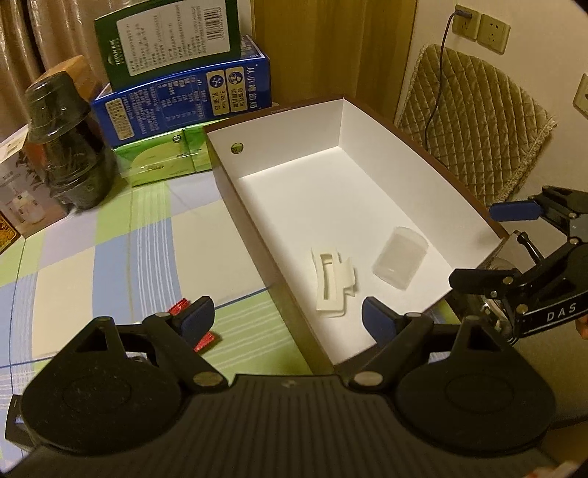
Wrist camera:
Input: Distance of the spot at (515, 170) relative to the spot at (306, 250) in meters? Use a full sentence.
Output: The vector from the spot at (306, 250) to the spot at (515, 170) has a length of 0.540 m.
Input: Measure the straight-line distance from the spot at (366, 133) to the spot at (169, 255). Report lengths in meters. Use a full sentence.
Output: The actual distance between the spot at (366, 133) and the spot at (169, 255) is close to 0.361 m.
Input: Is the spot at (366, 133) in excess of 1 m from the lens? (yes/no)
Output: no
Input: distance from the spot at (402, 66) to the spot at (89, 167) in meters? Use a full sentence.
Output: The segment joining the spot at (402, 66) and the spot at (89, 167) has a length of 0.896 m.
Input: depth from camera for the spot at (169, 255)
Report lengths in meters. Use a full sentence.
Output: The estimated depth of the spot at (169, 255) from the camera is 0.369 m.
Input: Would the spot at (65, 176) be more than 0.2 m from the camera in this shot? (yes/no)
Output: yes
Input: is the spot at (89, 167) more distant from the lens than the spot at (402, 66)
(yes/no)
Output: no
